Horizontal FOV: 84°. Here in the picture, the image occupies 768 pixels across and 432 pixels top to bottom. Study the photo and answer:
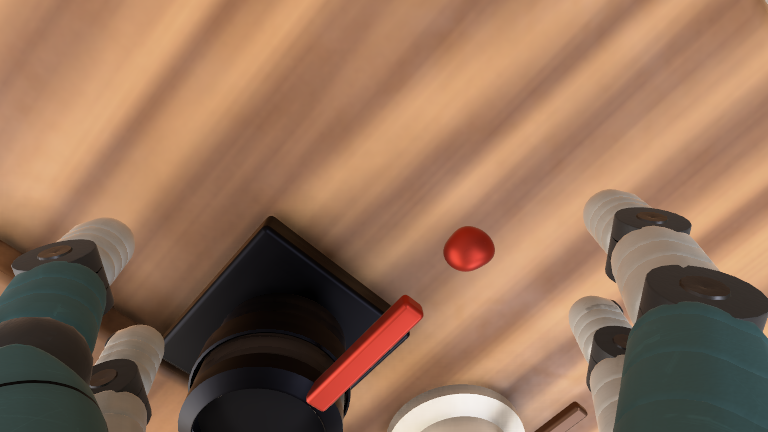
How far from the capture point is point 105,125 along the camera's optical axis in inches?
8.01

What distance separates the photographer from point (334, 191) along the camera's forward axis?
222 mm

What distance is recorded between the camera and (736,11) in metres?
0.201

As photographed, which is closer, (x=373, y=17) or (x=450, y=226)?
(x=373, y=17)

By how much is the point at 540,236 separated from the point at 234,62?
0.180 meters

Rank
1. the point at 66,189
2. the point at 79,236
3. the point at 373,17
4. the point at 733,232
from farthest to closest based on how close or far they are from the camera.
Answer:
the point at 733,232, the point at 66,189, the point at 373,17, the point at 79,236

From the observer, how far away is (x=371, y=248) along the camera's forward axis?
235 millimetres

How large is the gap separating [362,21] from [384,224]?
0.099 m

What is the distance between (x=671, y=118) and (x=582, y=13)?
7.3 centimetres

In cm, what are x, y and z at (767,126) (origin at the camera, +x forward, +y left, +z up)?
(22.3, -19.8, 4.6)

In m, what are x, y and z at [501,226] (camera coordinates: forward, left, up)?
(0.235, -0.064, -0.006)

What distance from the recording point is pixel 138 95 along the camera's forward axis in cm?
19.9

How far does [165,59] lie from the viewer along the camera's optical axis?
0.194 m

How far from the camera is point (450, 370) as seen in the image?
0.269 metres

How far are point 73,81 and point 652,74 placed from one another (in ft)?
0.891

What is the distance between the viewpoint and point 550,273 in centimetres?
24.7

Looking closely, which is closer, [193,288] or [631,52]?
[631,52]

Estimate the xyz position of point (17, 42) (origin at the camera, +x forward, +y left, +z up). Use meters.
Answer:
(0.188, 0.160, 0.076)

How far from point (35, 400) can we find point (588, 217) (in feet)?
0.418

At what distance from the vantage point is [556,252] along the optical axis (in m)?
0.243

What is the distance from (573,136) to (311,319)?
0.158 metres

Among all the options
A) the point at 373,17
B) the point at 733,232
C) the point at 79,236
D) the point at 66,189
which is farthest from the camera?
the point at 733,232
